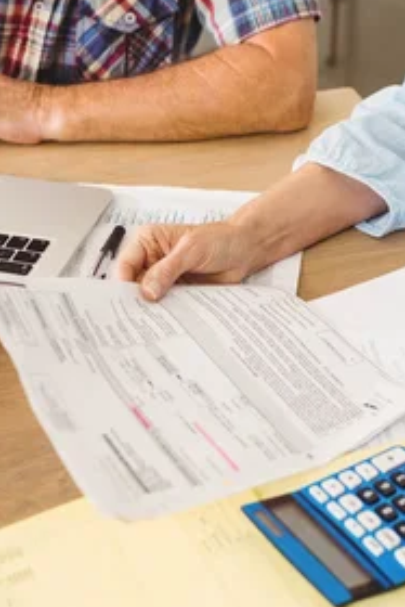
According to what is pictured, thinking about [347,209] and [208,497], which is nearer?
[208,497]

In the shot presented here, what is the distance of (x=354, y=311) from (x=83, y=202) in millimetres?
306

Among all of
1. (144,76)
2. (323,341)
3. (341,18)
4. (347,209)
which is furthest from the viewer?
(341,18)

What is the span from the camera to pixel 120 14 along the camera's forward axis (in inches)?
63.7

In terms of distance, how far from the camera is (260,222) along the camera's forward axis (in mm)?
1162

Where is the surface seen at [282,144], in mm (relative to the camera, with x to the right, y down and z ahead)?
(92, -181, 1406)

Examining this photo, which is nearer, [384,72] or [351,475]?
[351,475]

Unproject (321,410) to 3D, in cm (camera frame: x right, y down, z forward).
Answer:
(9, 8, 93)

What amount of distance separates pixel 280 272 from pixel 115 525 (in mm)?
378

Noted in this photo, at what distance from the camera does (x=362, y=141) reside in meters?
1.25

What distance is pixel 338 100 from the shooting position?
1.52m

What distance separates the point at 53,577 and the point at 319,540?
0.18 m

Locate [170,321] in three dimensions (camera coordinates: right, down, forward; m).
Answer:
(-0.03, 0.02, 1.02)

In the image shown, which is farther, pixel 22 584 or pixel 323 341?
pixel 323 341

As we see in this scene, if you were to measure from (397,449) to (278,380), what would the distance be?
12cm

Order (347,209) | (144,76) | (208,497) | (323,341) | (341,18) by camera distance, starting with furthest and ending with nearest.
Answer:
(341,18), (144,76), (347,209), (323,341), (208,497)

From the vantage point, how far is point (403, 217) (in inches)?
47.8

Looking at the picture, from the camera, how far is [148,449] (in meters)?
0.83

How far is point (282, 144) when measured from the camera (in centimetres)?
141

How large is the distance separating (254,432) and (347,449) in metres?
0.07

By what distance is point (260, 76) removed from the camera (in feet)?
4.72

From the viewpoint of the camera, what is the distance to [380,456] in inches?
34.3

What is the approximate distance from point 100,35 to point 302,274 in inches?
24.3
